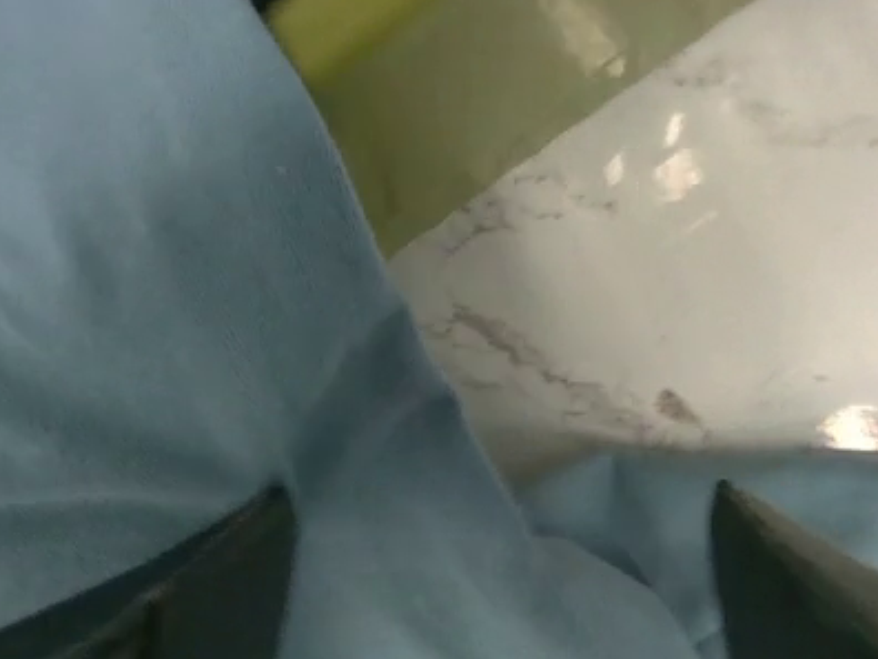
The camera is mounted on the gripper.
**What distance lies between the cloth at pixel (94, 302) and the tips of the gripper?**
approx. 2.8 inches

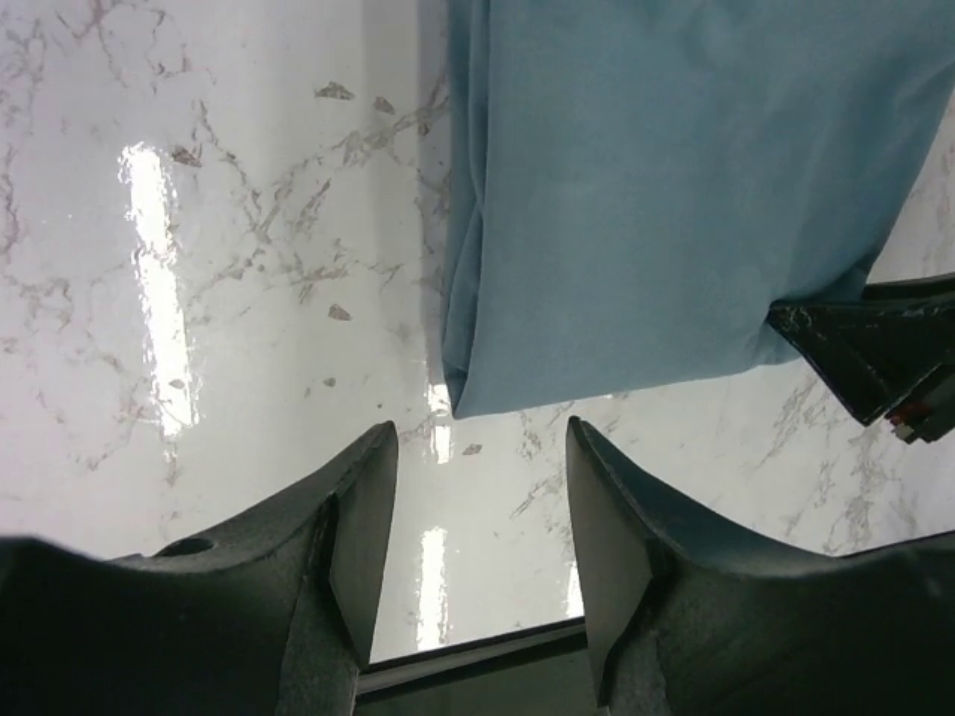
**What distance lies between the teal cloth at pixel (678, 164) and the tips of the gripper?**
approx. 7.9 inches

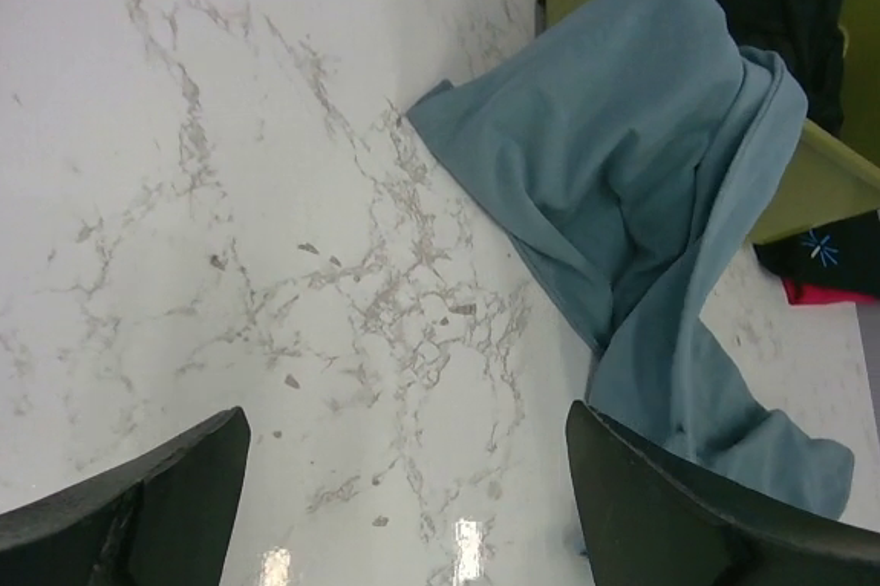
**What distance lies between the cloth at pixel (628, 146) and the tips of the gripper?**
approx. 14.5 inches

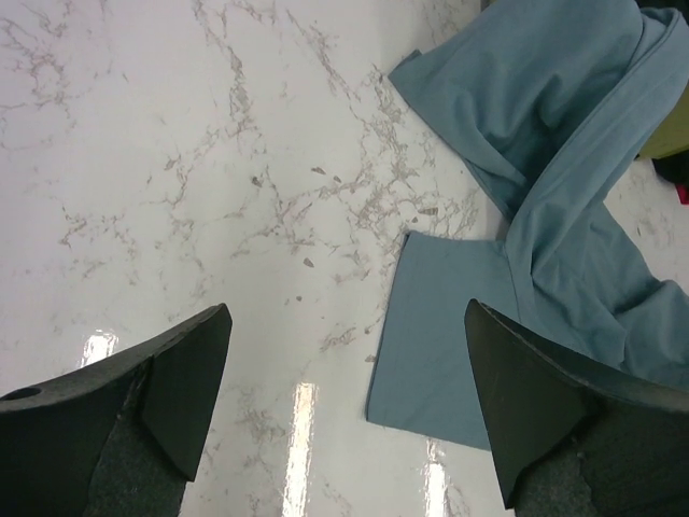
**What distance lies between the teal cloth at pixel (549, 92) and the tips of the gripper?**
approx. 15.1 inches

